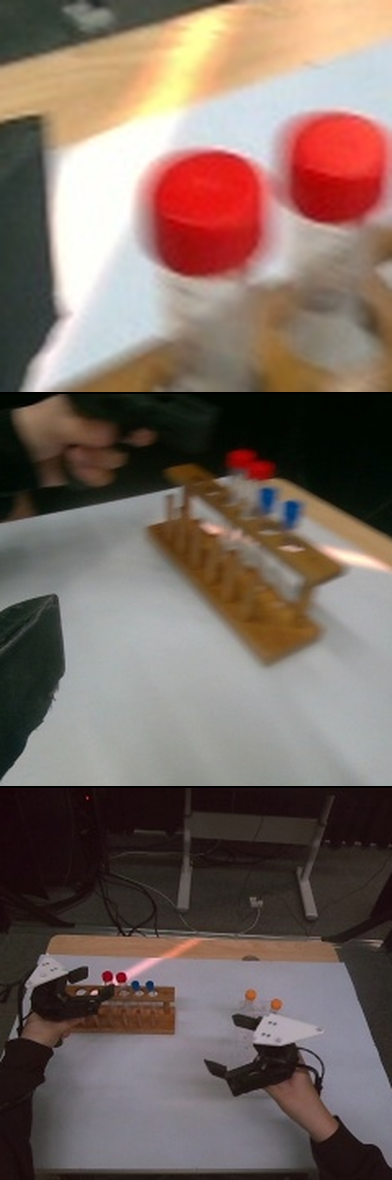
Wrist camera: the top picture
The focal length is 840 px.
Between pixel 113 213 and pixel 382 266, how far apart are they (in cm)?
15.6

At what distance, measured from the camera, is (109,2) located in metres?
1.681

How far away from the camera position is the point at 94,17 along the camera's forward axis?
1608 mm

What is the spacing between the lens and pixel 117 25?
161.8 centimetres

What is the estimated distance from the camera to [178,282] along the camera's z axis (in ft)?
0.445

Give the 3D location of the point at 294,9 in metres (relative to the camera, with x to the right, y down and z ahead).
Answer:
(0.059, -0.111, 0.488)

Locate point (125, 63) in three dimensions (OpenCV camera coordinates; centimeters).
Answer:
(-3.6, -7.0, 43.9)

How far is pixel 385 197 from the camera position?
0.150 m

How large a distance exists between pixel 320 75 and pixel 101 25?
1.241 metres

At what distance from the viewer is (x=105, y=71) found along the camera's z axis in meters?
0.432

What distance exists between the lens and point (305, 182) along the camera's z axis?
5.71 inches

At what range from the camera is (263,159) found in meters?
0.352

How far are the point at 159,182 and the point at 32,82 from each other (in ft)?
0.986

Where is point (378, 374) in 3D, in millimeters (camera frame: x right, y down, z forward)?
(37, 36, 168)

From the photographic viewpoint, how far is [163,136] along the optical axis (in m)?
0.361

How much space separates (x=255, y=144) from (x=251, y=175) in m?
0.223

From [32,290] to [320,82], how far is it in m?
0.323
